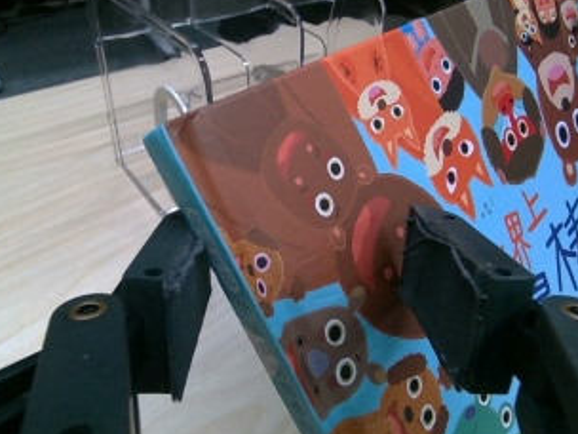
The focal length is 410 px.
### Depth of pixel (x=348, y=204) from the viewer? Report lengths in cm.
9.9 cm

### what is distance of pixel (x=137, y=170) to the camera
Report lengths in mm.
329 mm

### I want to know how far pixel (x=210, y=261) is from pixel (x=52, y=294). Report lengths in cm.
20.2 cm

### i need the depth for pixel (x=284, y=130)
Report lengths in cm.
9.2 cm

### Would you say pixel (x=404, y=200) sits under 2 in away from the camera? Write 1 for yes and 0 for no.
0

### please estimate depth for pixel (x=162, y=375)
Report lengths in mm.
74 mm

